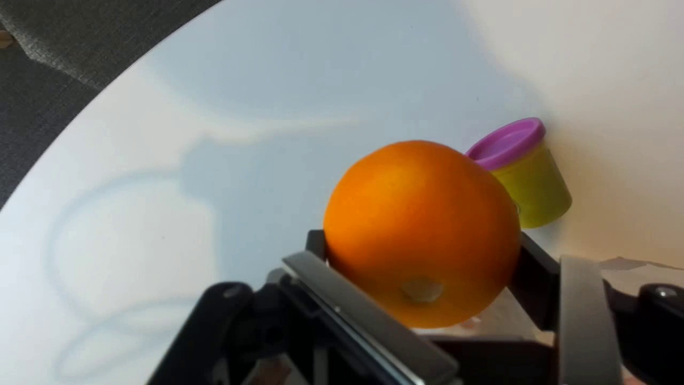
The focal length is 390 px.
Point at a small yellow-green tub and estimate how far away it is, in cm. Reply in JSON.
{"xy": [536, 187], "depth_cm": 23.3}
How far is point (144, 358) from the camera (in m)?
0.286
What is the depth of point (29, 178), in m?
0.276
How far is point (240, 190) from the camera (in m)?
0.276
